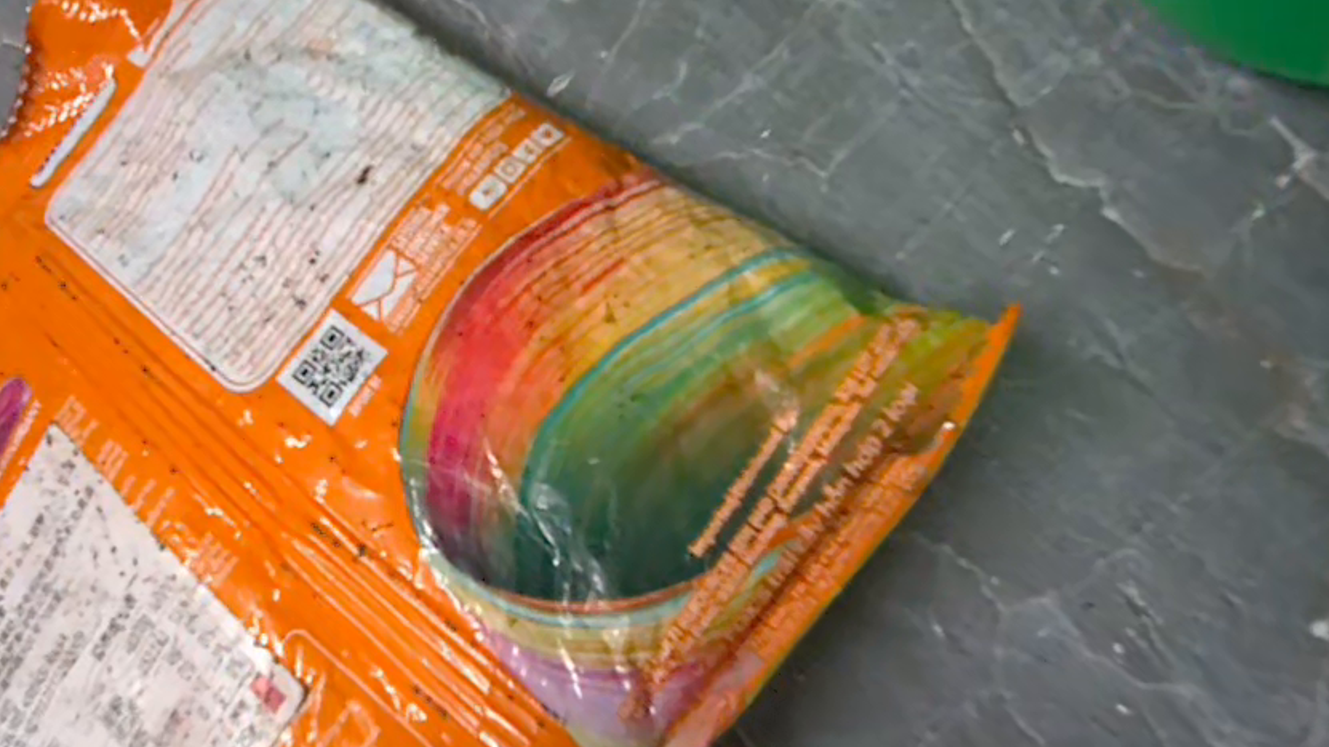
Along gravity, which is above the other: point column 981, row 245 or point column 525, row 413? Point column 525, row 413.
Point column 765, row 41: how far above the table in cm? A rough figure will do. About 0 cm.
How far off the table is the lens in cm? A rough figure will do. About 15 cm.
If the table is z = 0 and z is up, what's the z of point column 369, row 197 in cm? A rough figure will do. About 2 cm.
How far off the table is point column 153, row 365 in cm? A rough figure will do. About 2 cm.
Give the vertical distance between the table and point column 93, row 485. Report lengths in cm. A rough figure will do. About 2 cm.
